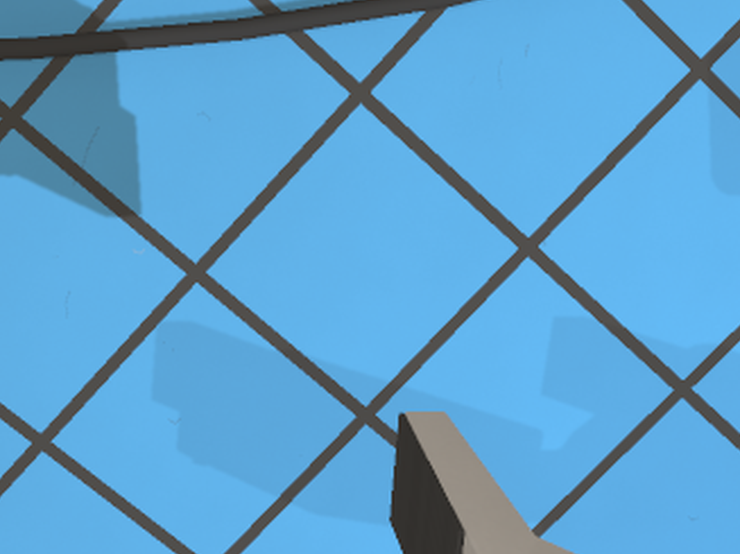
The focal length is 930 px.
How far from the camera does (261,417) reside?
0.707 feet

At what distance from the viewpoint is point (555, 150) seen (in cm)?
21.6

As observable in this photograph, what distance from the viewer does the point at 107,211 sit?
191 millimetres

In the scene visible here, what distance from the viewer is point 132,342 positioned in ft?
0.66

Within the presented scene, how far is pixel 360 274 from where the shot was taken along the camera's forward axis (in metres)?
0.21

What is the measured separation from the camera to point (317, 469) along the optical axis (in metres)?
0.22

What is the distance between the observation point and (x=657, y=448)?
0.25 meters

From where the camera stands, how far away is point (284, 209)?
202 mm

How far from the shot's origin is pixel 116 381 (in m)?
0.20
